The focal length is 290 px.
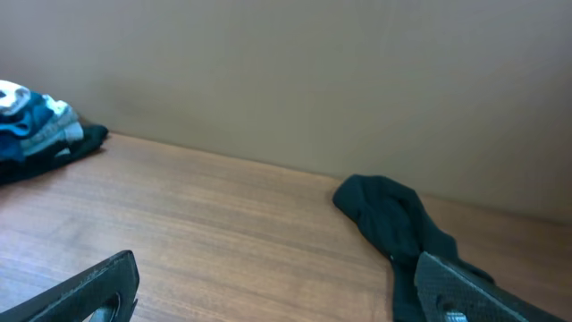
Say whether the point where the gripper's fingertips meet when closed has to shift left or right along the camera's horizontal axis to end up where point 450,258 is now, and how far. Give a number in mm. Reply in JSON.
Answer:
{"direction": "right", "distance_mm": 227}

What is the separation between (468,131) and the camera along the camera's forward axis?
0.553 m

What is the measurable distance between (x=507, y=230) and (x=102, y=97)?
0.919 metres

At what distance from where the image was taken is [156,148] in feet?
2.244

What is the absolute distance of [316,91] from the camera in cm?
57.0

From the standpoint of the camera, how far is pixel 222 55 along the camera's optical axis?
0.570 meters

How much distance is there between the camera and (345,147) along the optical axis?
0.620 metres

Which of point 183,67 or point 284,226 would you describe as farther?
point 183,67

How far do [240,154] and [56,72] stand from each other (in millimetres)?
467

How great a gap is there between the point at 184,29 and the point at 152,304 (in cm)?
47.8

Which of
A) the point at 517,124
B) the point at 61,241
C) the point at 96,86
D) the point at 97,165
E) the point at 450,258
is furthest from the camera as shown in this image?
the point at 96,86

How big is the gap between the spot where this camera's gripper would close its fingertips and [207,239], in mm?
395

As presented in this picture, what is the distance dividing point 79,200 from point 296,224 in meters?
0.381

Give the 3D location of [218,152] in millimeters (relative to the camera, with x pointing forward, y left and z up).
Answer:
(689, 153, 18)

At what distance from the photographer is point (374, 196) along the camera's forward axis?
1.797ft

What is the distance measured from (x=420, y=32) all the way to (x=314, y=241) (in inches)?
15.49

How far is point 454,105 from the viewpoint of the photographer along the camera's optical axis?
0.535 meters

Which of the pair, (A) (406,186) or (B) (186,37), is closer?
(B) (186,37)

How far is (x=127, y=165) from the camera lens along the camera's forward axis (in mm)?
609

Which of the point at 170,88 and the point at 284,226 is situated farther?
the point at 170,88

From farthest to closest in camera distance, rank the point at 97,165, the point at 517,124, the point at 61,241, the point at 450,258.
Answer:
1. the point at 97,165
2. the point at 517,124
3. the point at 61,241
4. the point at 450,258

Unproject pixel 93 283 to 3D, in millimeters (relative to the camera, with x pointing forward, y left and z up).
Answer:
(72, 48, -31)

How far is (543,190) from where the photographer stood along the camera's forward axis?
0.583 meters

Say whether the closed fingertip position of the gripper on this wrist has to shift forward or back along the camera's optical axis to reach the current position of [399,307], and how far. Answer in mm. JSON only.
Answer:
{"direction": "forward", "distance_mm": 286}

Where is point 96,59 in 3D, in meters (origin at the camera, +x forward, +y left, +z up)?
(0.628, 0.409, 0.220)

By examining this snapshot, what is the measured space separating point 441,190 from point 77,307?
0.687 metres

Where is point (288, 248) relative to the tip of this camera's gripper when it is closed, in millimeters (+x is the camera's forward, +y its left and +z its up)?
(370, -8, -106)
